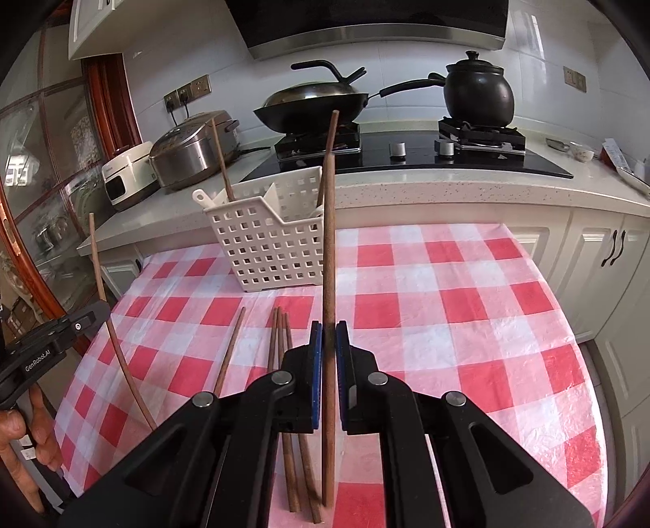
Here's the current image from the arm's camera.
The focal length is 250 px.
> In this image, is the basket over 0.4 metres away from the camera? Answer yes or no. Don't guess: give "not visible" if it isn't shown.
no
